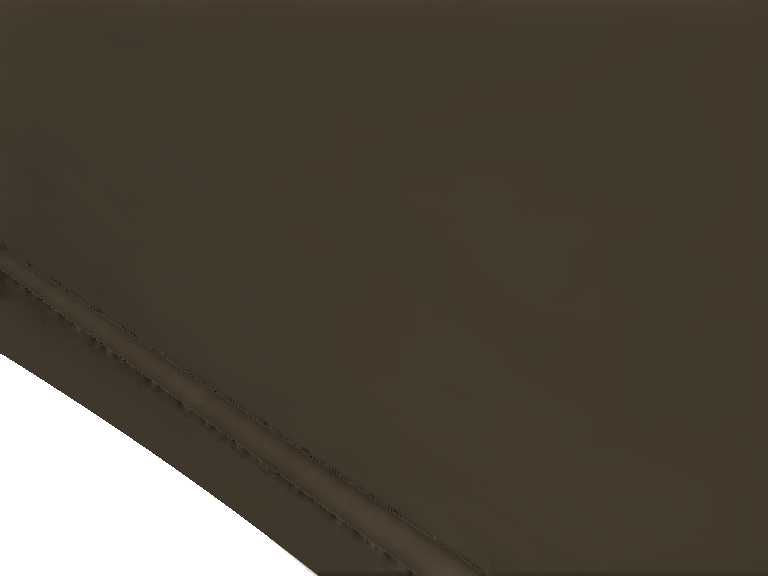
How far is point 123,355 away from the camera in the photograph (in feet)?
4.032

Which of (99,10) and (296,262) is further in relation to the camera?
(296,262)

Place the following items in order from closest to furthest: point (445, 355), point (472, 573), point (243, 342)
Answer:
point (445, 355) < point (243, 342) < point (472, 573)

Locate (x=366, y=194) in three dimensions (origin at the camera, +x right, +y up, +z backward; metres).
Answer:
(-0.006, 0.031, -0.115)

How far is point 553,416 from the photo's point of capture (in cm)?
15.2

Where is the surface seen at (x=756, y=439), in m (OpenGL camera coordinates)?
(0.110, -0.045, -0.102)

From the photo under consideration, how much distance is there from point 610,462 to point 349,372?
0.164 metres

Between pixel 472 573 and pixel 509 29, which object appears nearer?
pixel 509 29

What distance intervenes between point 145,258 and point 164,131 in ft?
0.759

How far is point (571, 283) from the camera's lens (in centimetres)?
9.7

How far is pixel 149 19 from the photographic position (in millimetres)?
109

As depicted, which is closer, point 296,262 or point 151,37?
point 151,37

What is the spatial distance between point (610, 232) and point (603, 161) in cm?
1.8

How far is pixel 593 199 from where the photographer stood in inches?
3.06

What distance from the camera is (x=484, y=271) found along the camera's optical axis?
0.366 feet

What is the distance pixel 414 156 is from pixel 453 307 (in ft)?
0.201

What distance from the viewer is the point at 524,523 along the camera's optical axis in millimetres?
303

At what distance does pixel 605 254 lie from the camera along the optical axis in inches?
3.37

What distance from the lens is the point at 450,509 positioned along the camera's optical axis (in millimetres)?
440

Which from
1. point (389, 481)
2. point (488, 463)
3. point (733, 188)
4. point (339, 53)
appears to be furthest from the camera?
point (389, 481)

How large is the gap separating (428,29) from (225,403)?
3.951 ft

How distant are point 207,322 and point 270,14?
1.229 ft

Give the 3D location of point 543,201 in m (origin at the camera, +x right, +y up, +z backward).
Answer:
(0.039, 0.021, -0.084)
